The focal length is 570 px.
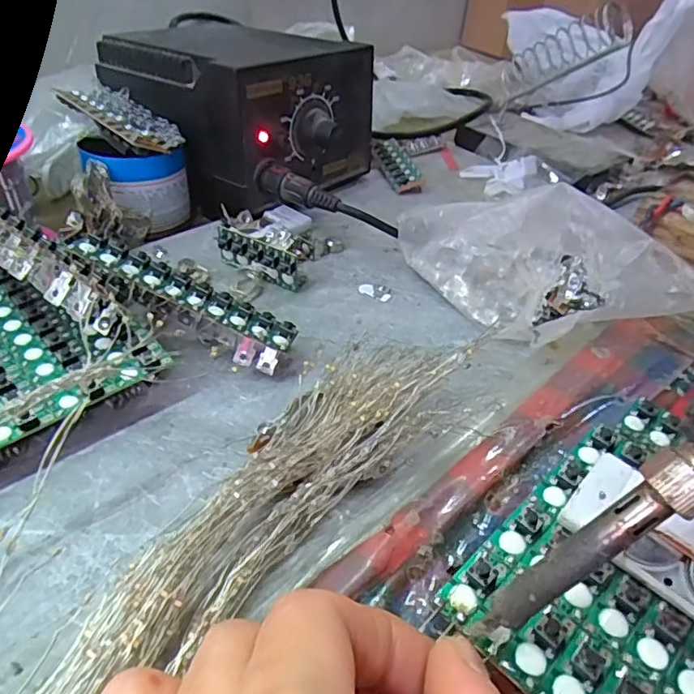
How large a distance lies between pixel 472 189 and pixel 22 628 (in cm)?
35.3

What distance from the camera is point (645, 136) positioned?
0.511 metres

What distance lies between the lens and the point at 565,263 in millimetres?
305

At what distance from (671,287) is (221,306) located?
7.60 inches

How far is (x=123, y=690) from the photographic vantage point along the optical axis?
106 mm

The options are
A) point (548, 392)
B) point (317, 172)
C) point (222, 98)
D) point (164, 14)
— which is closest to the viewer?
point (548, 392)

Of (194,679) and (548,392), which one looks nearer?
(194,679)

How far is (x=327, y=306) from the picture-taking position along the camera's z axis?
0.278m

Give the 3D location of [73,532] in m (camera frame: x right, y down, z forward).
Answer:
(-0.084, 0.057, 0.175)

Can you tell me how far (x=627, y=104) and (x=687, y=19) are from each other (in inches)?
2.90

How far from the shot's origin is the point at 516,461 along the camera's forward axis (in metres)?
0.207

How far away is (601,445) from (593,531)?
66mm

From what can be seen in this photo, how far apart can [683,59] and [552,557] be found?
0.535 meters

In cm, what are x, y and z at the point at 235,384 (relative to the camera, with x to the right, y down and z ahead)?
(-4.5, 1.5, 23.0)

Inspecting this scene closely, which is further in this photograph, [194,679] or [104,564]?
[104,564]

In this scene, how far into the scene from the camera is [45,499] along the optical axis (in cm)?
18.3

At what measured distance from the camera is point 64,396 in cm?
19.6

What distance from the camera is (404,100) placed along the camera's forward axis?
43.9 cm

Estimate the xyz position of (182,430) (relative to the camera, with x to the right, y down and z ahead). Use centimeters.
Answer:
(-6.1, 3.1, 21.0)

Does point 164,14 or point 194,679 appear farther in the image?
point 164,14

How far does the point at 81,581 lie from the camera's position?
0.164 meters

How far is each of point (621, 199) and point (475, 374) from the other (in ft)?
0.807

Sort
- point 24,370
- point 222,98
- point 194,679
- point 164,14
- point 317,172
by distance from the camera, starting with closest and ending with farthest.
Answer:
point 194,679
point 24,370
point 222,98
point 317,172
point 164,14
